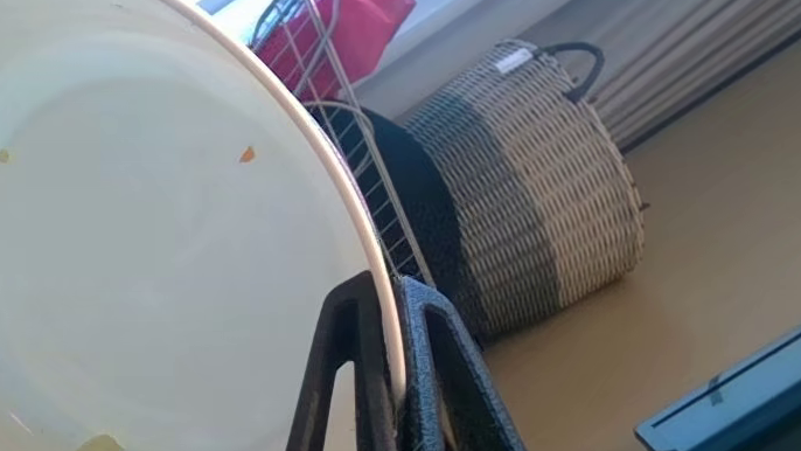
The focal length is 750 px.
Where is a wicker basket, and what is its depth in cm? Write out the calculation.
Pixel: (508, 129)
Opposite edges: (492, 49), (561, 308)
Size in pixels = √((561 − 492)² + (308 − 49)²) = 268 px
True size ≈ 38.9 cm
Depth = focal length × true size ÷ size in pixels = 750 × 38.9 ÷ 268 = 108.9 cm
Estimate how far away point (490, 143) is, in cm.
103.9
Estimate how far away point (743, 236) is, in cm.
105.0
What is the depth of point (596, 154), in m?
1.012
